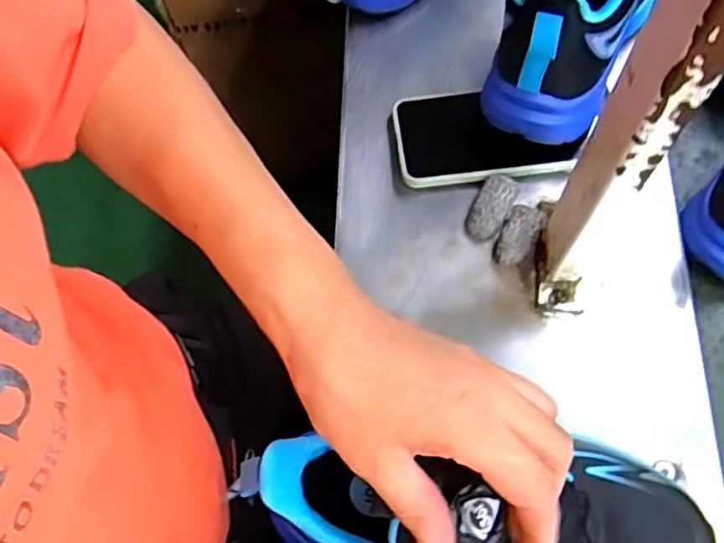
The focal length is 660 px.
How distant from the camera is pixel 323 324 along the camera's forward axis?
10.11 inches

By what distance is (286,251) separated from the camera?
0.875ft

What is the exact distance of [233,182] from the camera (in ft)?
0.907

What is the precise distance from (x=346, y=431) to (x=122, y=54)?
0.615ft

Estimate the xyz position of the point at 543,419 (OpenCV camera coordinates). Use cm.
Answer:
(7.4, 6.1, 26.9)

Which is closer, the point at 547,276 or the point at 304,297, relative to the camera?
the point at 304,297

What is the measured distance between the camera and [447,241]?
458 mm

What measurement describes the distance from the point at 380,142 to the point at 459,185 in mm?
70

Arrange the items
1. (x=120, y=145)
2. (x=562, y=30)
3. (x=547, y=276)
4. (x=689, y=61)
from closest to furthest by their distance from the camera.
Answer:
(x=689, y=61)
(x=120, y=145)
(x=562, y=30)
(x=547, y=276)

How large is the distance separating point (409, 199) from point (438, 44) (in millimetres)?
146

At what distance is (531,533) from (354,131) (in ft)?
1.078

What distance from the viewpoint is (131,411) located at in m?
0.293

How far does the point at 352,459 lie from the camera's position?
0.259 m

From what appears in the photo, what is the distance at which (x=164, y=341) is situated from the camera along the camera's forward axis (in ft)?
1.324

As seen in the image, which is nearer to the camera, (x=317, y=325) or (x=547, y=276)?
(x=317, y=325)

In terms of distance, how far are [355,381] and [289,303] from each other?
4.0 cm

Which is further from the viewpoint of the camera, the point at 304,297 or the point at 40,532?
the point at 304,297

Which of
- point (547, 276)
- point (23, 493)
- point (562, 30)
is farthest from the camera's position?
point (547, 276)

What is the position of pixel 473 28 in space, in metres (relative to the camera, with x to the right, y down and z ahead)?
(0.092, -0.199, 0.537)

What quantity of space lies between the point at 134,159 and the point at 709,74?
23.3 centimetres

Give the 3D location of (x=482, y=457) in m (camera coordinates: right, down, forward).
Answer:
(0.045, 0.070, 0.246)

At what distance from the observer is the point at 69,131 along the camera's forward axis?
0.973ft

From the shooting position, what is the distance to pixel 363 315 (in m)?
0.265
